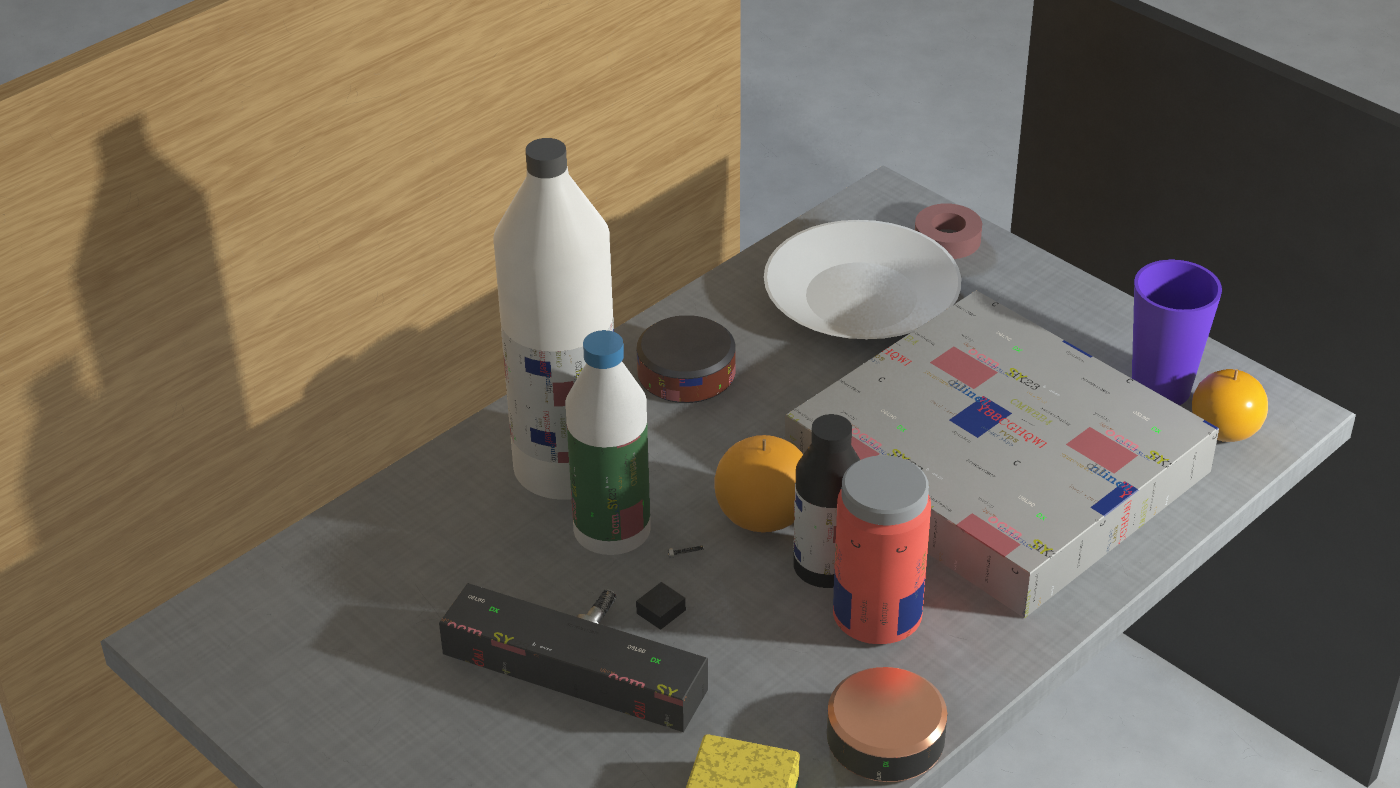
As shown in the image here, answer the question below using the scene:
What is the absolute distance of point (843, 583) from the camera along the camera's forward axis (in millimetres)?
1620

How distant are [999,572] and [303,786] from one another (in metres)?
0.54

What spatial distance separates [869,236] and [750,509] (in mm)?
412

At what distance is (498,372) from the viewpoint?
7.184 feet

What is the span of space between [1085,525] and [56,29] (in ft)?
8.31

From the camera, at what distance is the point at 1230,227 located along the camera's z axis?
216.9 cm

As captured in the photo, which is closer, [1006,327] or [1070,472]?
[1070,472]

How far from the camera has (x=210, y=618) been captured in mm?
1675

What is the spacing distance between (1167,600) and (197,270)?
1.22m

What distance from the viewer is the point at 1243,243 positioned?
216.7 centimetres

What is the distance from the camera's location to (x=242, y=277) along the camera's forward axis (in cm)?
187.8

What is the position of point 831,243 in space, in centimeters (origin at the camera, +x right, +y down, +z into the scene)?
(12.1, -13.9, 201.3)

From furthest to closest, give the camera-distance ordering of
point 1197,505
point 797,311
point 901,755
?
1. point 797,311
2. point 1197,505
3. point 901,755

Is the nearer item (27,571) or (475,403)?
(27,571)

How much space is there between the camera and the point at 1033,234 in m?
2.38

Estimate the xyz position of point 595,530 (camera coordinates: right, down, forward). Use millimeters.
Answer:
(-82, 107, 1709)

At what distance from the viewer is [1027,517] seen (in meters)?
1.68
